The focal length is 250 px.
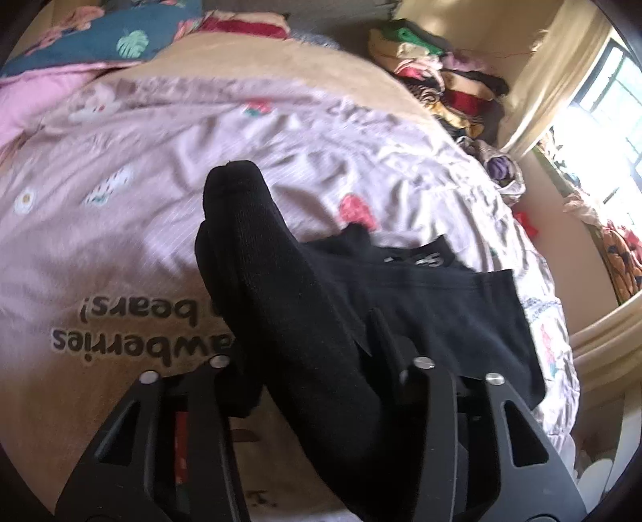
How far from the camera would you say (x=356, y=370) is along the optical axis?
0.264 feet

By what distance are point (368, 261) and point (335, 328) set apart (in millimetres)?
147

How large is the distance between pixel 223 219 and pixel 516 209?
2.041 metres

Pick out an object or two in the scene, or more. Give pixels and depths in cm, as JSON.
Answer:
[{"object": "bed", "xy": [141, 161], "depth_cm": 21.1}, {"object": "strawberry-print cover", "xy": [120, 249], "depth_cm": 16.0}]

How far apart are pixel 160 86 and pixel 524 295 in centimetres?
74.5

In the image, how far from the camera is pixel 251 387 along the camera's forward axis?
73mm

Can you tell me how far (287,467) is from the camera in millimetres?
127

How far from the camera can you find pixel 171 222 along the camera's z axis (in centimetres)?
19.2

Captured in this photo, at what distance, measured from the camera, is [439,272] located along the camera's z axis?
0.862 feet

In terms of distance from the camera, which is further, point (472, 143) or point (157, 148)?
point (472, 143)

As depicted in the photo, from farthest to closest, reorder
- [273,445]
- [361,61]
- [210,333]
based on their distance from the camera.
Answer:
1. [361,61]
2. [210,333]
3. [273,445]

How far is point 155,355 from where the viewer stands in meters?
0.140

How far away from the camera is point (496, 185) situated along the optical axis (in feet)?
3.908

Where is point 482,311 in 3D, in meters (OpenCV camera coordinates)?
(0.207, 0.067, 0.261)

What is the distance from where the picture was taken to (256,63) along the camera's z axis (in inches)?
22.31

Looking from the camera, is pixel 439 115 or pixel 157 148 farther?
pixel 439 115

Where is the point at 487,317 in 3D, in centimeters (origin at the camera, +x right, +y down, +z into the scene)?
(21.4, 7.6, 25.8)

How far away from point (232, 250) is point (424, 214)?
318mm
